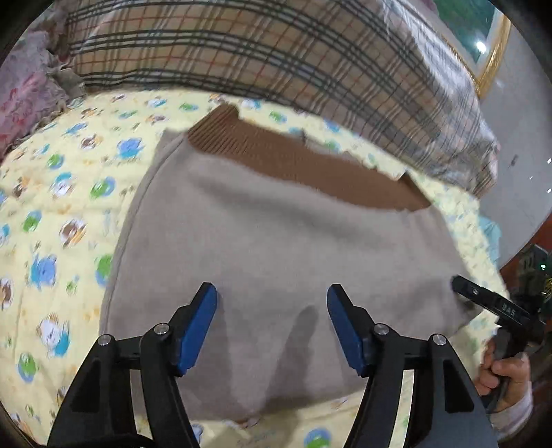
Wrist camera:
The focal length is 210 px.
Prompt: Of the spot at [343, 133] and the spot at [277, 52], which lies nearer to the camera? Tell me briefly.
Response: The spot at [277, 52] is in front.

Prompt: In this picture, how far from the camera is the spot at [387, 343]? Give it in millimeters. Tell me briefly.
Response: About 62 mm from the camera.

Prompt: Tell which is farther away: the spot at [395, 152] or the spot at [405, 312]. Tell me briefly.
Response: My answer is the spot at [395, 152].

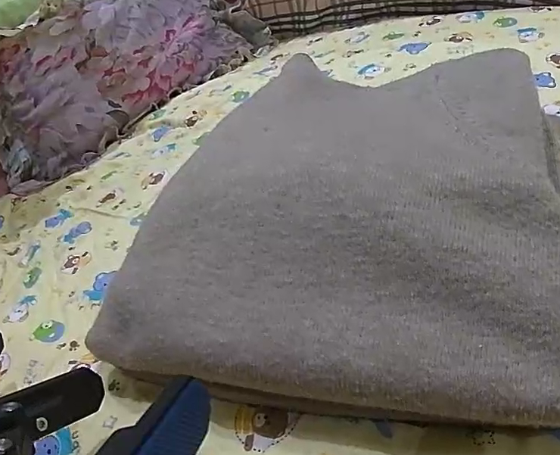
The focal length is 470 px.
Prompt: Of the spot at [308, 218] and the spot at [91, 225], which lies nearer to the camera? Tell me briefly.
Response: The spot at [308, 218] is in front.

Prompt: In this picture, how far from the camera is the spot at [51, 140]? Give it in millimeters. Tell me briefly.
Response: About 564 mm from the camera.

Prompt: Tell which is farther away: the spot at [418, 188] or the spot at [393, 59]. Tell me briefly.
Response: My answer is the spot at [393, 59].

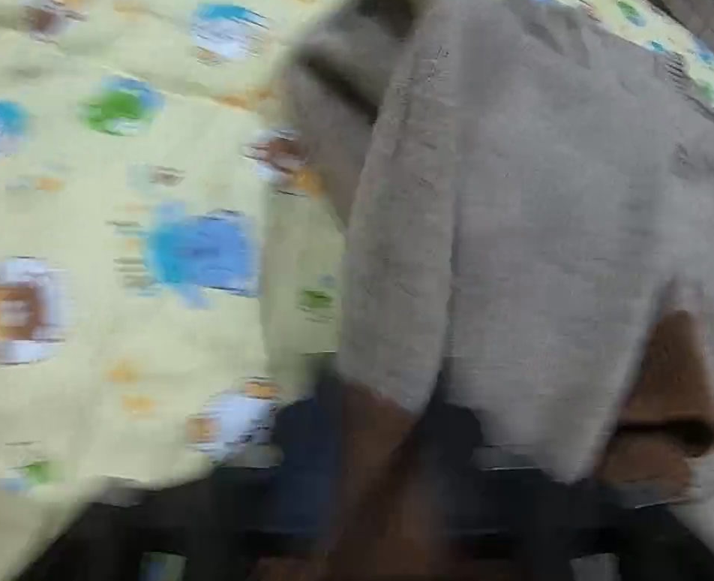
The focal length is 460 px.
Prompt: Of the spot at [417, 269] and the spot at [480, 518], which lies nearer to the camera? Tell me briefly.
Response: The spot at [480, 518] is in front.

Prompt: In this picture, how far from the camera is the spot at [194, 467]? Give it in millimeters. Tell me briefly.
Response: About 109 mm from the camera.

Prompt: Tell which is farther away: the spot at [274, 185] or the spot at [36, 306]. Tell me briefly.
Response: My answer is the spot at [274, 185].

